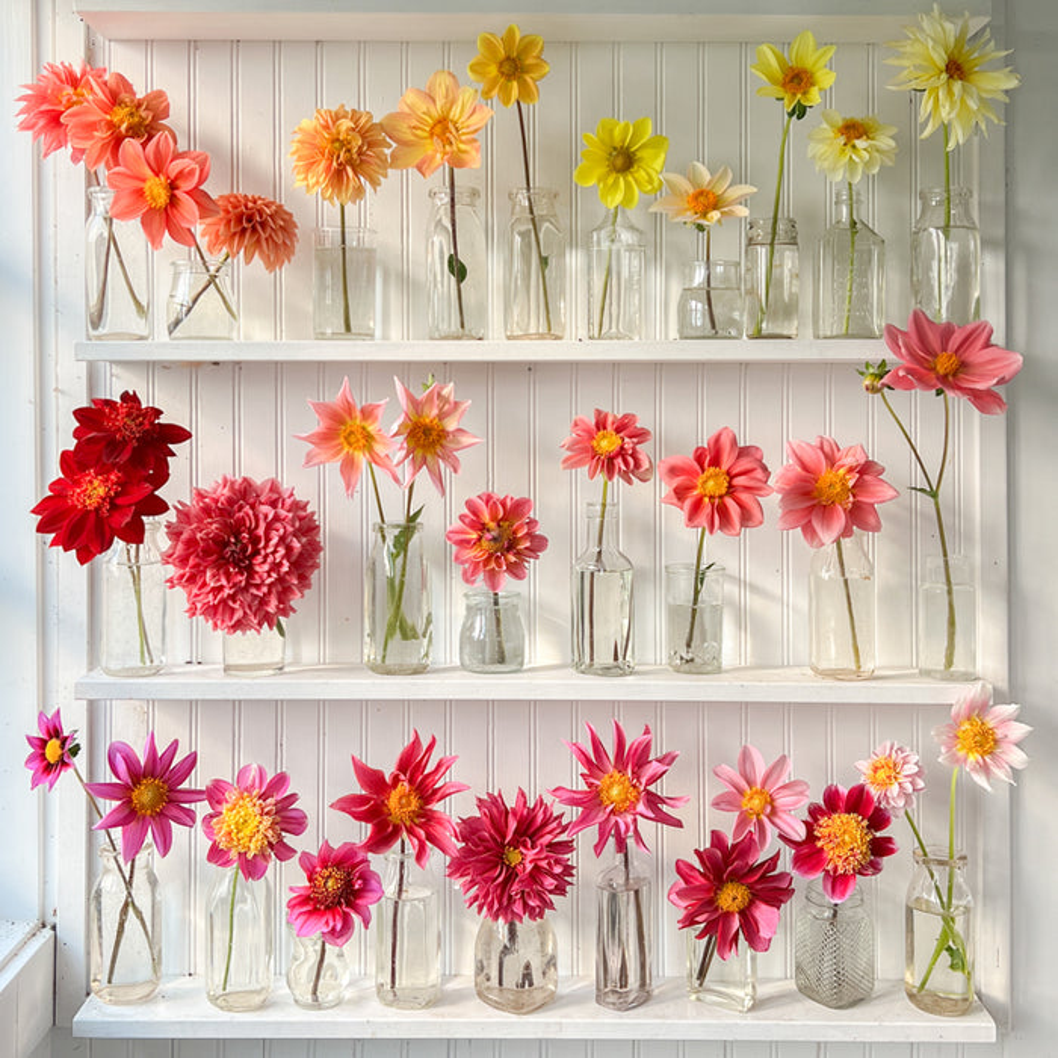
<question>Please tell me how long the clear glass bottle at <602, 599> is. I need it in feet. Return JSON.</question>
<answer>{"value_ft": 0.5}</answer>
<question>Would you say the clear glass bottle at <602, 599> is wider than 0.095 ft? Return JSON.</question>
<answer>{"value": true}</answer>
